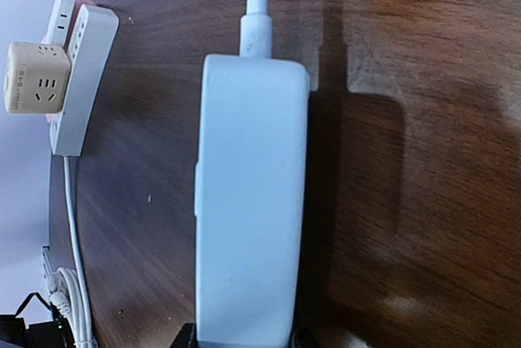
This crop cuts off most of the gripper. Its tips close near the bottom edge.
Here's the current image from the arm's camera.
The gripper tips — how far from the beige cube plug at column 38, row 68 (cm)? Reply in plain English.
The Euclidean distance from the gripper fingertips to the beige cube plug at column 38, row 68 is 26.7 centimetres.
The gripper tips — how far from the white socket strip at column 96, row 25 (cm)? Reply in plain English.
The Euclidean distance from the gripper fingertips to the white socket strip at column 96, row 25 is 26.6 centimetres.
